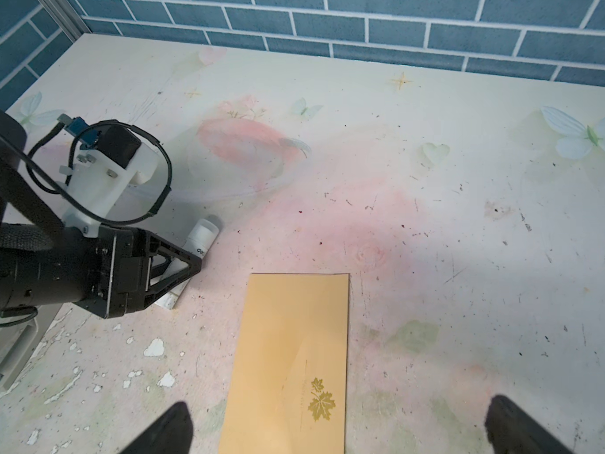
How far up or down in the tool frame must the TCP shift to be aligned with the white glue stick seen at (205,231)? Down 5.8cm
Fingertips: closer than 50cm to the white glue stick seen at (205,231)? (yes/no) Yes
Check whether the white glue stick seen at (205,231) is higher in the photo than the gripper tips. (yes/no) Yes
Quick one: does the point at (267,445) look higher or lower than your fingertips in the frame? Lower
